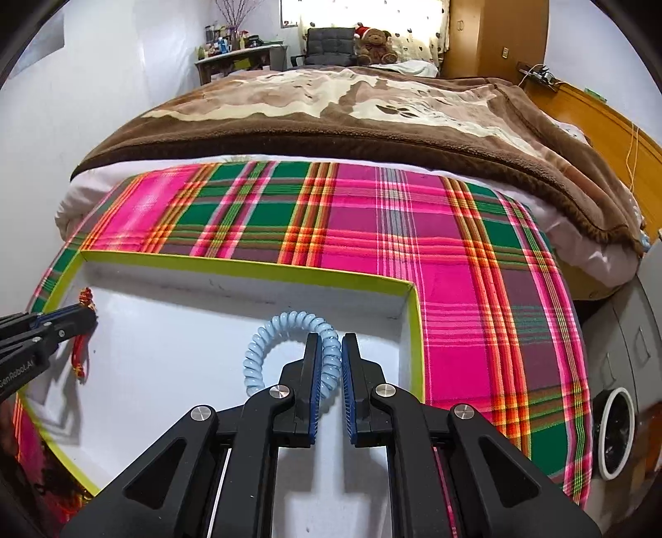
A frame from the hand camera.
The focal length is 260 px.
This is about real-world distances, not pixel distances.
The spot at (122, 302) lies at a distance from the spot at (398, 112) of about 77.6 centimeters.
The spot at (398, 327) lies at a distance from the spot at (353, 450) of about 7.1 centimeters.
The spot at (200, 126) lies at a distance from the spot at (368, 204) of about 56.8 centimeters.
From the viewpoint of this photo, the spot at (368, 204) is 21.4 centimeters away.
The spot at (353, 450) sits 10.2 centimeters from the camera.
